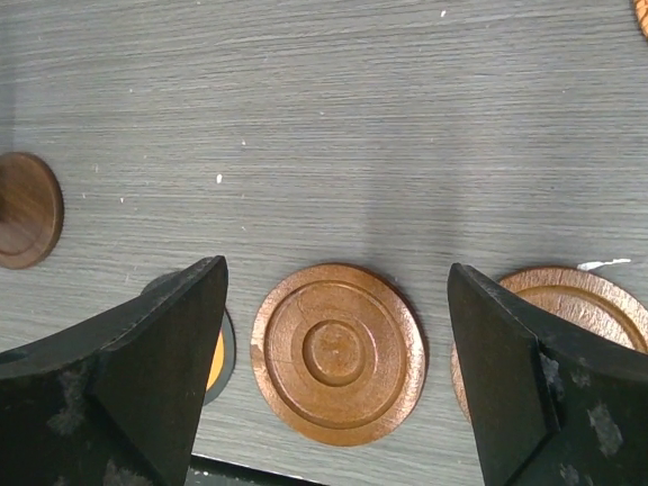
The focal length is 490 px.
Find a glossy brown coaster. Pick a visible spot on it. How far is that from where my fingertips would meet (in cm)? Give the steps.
Where the fingertips would meet: pixel (332, 273), depth ~ 14.9 cm
Glossy brown coaster: pixel (338, 350), depth ~ 29.5 cm
Ahead = object depth - fingertip depth = 29.5 - 14.9 = 14.6 cm
Right of the fingertips ~ 0.0 cm
Down from the fingertips ~ 6.4 cm
Distance = sqrt(ahead**2 + right**2 + down**2) = sqrt(14.6**2 + 0.0**2 + 6.4**2) = 15.9 cm
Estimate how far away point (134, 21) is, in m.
0.343
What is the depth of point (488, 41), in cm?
27.3
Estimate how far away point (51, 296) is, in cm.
36.7
